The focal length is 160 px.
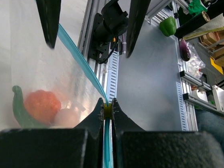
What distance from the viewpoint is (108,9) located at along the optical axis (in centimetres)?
43.4

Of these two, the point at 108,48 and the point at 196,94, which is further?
the point at 196,94

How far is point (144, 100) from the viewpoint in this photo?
1.874 ft

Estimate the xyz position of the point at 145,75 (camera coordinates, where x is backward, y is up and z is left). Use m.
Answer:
(-0.624, 0.032, -0.131)

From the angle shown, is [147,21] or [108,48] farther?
[147,21]

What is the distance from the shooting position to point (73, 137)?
0.112 ft

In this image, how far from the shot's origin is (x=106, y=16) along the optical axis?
443mm

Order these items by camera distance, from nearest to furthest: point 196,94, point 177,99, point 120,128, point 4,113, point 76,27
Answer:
point 120,128
point 4,113
point 76,27
point 177,99
point 196,94

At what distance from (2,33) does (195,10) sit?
4.197 ft

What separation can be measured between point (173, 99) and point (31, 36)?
578mm

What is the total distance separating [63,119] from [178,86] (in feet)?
1.875

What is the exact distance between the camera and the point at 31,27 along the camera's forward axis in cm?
41.2

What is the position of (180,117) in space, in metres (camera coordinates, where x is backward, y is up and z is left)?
(-0.667, -0.140, -0.290)

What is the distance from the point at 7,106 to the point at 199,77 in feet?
3.692

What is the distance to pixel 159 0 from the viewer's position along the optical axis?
0.725 m

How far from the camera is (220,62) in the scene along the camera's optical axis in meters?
3.553

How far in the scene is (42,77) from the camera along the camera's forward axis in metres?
0.383
